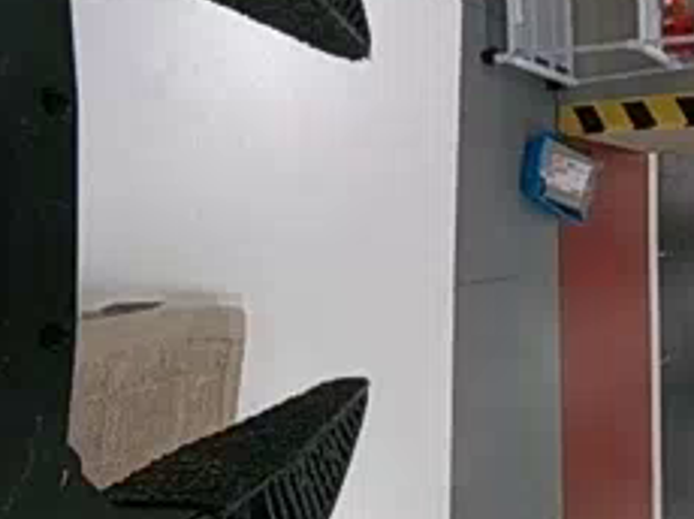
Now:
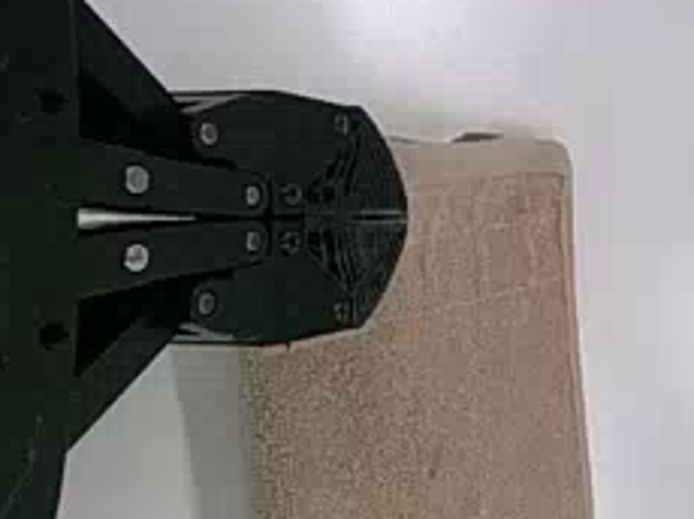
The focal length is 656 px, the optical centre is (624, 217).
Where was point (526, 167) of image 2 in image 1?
[186, 334]
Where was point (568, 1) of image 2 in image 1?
[286, 174]
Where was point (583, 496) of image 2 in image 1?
out of view
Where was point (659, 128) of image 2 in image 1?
[379, 284]
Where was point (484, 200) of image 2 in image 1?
[127, 366]
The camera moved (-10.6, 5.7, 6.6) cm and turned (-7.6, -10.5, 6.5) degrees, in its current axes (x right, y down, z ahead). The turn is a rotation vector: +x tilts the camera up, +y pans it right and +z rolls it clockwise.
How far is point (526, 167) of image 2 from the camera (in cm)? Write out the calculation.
In image 1: (186, 334)
Lens distortion: small
With the camera's turn undone = (186, 334) rotated by (7.6, 10.5, -6.5) degrees = (357, 276)
Shift in x = 357 − 526 = -169 px
Pixels from centre = 357 − 624 = -267 px
Depth = (focal length × move right − pixels from centre × move ahead) / shift = (656 × (-10.6) − (-267) × 6.6) / (-169) = (-6953.6 − (-1762.2)) / (-169) = -5191.4 / (-169) = 30.7 cm
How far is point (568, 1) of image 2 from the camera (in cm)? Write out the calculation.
In image 1: (286, 174)
Lens distortion: small
With the camera's turn undone = (286, 174) rotated by (7.6, 10.5, -6.5) degrees = (416, 122)
Shift in x = 416 − 568 = -152 px
Pixels from centre = 416 − 624 = -208 px
Depth = (focal length × move right − pixels from centre × move ahead) / shift = (656 × (-10.6) − (-208) × 6.6) / (-152) = (-6953.6 − (-1372.8)) / (-152) = -5580.8 / (-152) = 36.7 cm
